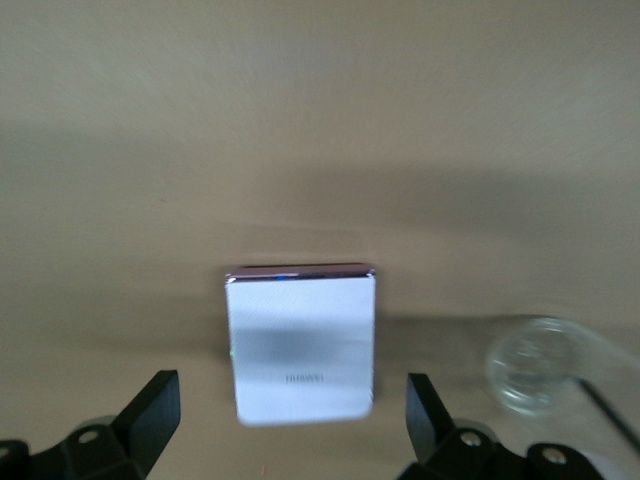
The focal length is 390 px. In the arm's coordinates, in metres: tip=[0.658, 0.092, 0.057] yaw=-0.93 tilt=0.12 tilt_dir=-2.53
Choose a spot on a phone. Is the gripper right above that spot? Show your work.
Phone: pixel (301, 345)
Going straight down, the gripper lands at: (301, 333)
Gap right in the image ~ 0.000 m
Gap up in the image ~ -0.007 m
Image right, in the arm's axes = (cos(yaw), sin(yaw)) = (cos(-0.93), sin(-0.93)) = (0.598, -0.802)
Image up, in the arm's axes = (-sin(yaw), cos(yaw)) = (0.802, 0.598)
Move = gap right * image right + gap up * image up = 0.000 * (0.598, -0.802) + (-0.007) * (0.802, 0.598) = (-0.006, -0.004) m
New position = tip + move = (0.658, 0.092) + (-0.006, -0.004) = (0.652, 0.088) m
Length of the move = sqrt((-0.006)**2 + (-0.004)**2) = 0.007 m
Lined up (within 0.02 m)? 0.007 < 0.02, so yes
